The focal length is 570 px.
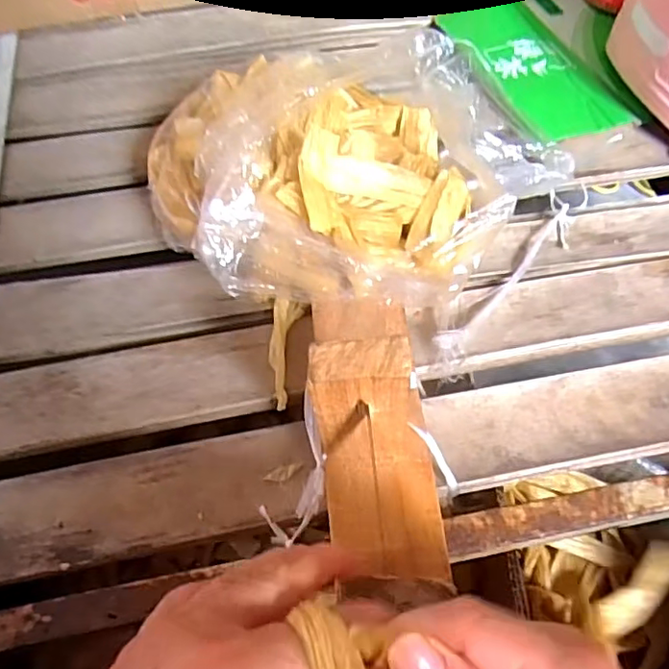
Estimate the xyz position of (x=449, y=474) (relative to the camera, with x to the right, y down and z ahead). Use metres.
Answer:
(0.065, 0.079, 0.326)

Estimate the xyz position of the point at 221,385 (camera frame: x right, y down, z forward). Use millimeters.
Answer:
(-72, 33, 368)

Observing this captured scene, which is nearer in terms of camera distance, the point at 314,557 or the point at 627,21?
the point at 314,557

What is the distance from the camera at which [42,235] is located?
436 millimetres

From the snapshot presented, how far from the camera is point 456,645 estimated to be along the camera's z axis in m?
0.190

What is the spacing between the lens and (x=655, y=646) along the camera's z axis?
0.527 metres

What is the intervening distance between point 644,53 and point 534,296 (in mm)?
232

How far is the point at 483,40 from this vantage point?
1.747 ft

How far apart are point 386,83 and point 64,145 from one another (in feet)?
0.921

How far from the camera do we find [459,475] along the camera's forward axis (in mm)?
331

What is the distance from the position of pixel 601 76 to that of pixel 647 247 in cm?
20.0

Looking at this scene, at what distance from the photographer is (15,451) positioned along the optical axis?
348 millimetres

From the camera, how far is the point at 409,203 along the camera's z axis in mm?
396

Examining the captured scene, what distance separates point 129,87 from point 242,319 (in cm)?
28.8

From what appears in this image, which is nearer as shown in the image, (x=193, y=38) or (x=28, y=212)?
(x=28, y=212)

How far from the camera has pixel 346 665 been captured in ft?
0.618

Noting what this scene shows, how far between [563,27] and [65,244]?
503 mm

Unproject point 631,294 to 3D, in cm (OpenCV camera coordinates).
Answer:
(20.6, -2.8, 39.8)

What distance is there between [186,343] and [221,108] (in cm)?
17.1

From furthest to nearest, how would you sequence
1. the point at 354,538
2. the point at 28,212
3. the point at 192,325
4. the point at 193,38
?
the point at 193,38 > the point at 28,212 > the point at 192,325 > the point at 354,538

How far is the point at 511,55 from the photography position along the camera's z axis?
525 millimetres

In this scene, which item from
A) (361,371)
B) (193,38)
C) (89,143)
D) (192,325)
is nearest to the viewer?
(361,371)

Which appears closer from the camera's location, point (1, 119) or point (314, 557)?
point (314, 557)
